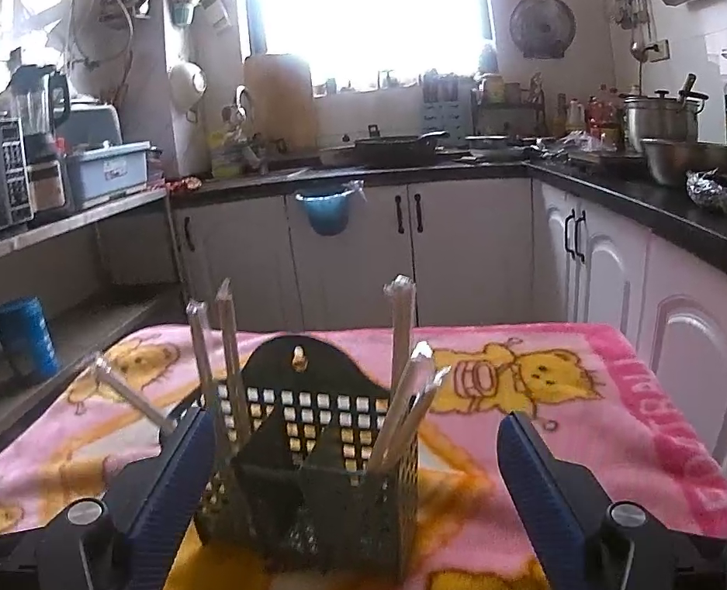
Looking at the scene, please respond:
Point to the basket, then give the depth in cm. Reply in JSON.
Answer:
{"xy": [348, 531], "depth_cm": 29.1}

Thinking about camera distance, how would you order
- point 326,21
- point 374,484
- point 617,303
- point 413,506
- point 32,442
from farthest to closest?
point 326,21 > point 617,303 > point 32,442 > point 413,506 > point 374,484

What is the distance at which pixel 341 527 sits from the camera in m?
0.29

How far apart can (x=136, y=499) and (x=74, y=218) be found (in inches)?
48.94

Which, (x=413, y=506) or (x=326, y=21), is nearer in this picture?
(x=413, y=506)

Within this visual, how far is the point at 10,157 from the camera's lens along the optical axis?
0.86 m

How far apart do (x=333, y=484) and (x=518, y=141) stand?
164.4 cm

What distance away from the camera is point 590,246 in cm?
100.8

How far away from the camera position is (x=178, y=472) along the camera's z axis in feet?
0.30

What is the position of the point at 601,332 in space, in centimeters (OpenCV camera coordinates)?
(34.7, 5.5, 63.2)

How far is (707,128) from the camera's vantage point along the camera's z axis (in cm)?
111.7

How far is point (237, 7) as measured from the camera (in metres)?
1.86

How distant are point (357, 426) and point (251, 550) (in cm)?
13.5

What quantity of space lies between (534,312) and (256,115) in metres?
1.41

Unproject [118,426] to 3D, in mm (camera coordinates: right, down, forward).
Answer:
(-302, 161, 516)

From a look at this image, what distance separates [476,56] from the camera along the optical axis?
1.88 meters

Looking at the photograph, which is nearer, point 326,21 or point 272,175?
point 272,175

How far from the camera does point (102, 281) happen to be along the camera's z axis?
1.70 metres
